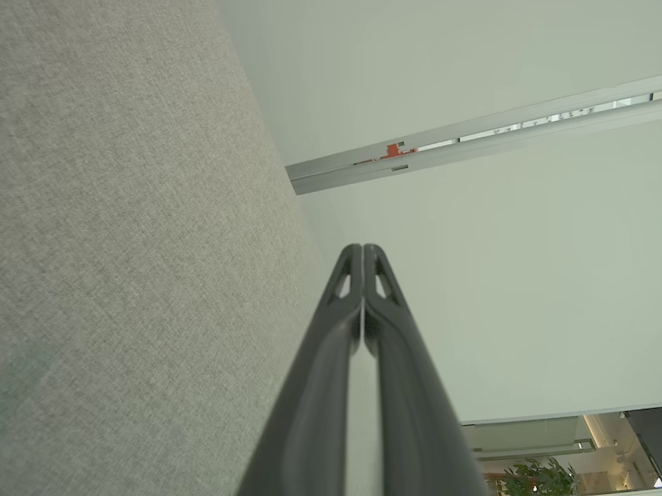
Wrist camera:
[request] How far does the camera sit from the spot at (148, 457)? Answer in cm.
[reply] 17.4
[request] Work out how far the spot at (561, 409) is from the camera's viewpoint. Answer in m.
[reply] 1.024
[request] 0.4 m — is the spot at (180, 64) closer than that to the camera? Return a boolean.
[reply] true
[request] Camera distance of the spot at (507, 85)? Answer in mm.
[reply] 589
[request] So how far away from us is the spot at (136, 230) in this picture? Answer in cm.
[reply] 18.6
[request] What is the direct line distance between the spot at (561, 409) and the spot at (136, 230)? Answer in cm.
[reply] 129.8
